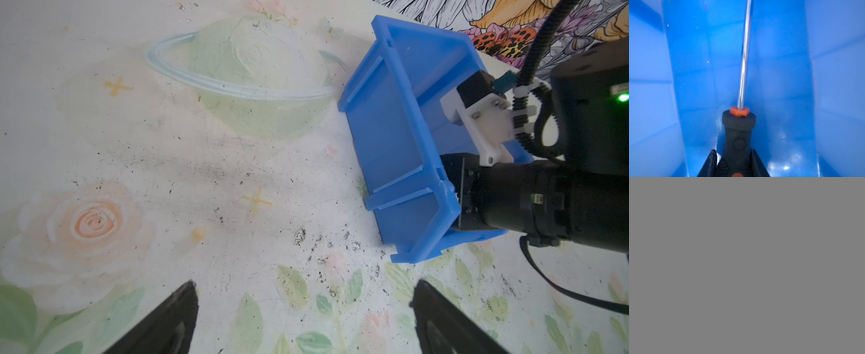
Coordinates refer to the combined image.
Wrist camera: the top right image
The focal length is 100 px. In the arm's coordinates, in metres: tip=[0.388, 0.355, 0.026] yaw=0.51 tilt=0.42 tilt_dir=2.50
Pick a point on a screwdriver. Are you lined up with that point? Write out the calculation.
Screwdriver: at (738, 125)
Going straight down, the gripper lands at: (732, 153)
Gap right in the picture ≈ 0.007 m
Gap up in the picture ≈ 0.029 m
Picture right, in the arm's axes = (cos(yaw), sin(yaw)) = (cos(0.51), sin(0.51)) = (0.873, 0.488)
Picture up, in the arm's axes = (-sin(yaw), cos(yaw)) = (-0.488, 0.873)
Move = gap right · picture right + gap up · picture up = 0.007 · (0.873, 0.488) + 0.029 · (-0.488, 0.873) = (-0.008, 0.029) m
Target = tip + move = (0.388, 0.355) + (-0.008, 0.029) = (0.380, 0.384) m
Distance to move = √((-0.008)² + 0.029²) = 0.030 m
Lined up (within 0.02 m)? 0.030 ≥ 0.02, so no
